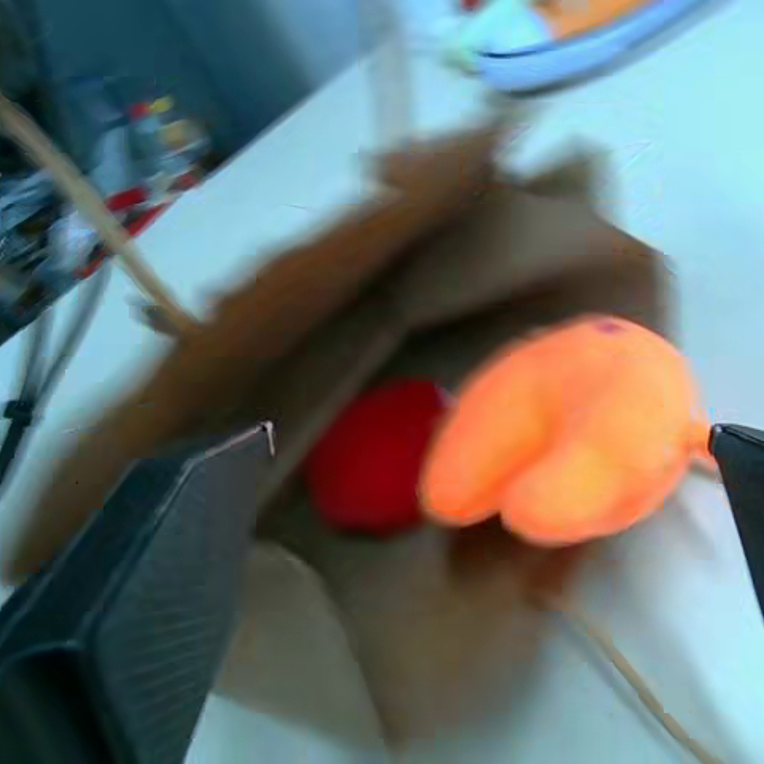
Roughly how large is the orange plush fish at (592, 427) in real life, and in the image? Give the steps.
Actual size ≈ 9.0 cm
Opposite edges: (419, 485), (697, 392)
Size in the image = √((697 − 419)² + (485 − 392)²) = 293 px
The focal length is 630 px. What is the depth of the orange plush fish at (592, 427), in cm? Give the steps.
Distance from the camera = focal length × actual size ÷ size in the image = 630 × 9.0 ÷ 293 = 19.4 cm
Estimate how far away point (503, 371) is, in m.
0.208
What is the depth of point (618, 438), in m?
0.174
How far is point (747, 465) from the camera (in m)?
0.093
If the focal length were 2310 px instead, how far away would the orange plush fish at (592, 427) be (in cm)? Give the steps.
Distance from the camera = focal length × actual size ÷ size in the image = 2310 × 9.0 ÷ 293 = 71.0 cm
